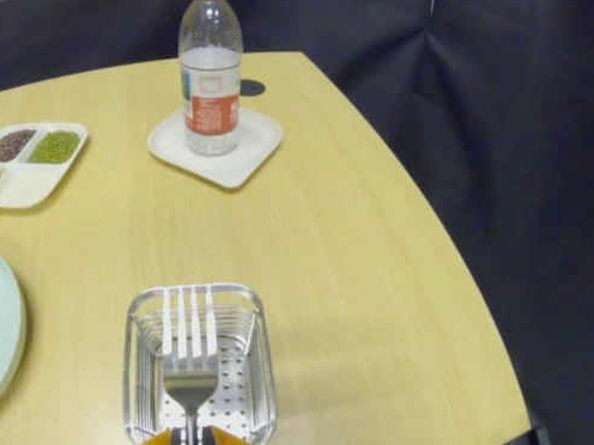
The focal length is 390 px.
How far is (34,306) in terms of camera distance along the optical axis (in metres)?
0.274

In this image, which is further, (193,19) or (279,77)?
(279,77)

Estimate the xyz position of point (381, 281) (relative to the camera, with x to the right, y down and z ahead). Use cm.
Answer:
(8.0, 6.0, 35.0)

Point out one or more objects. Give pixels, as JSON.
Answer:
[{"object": "fork", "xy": [191, 352]}, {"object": "wire cutlery holder", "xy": [254, 400]}]

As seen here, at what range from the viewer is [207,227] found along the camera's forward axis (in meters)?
0.366

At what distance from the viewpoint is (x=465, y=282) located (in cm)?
36.3

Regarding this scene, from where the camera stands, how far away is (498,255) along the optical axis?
33.54 inches

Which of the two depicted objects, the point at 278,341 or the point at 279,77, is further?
the point at 279,77

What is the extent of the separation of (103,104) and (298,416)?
536 mm

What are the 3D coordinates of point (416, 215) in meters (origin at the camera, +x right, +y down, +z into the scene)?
(0.133, -0.011, 0.415)

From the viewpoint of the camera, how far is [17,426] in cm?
19.7

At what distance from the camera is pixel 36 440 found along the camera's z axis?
195mm

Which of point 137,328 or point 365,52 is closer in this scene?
point 137,328

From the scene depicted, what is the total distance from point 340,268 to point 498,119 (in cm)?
64.9

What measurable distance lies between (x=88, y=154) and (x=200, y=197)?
0.556ft

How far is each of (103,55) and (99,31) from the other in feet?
0.220

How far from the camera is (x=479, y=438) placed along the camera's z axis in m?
0.253

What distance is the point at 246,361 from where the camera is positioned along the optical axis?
0.872 ft
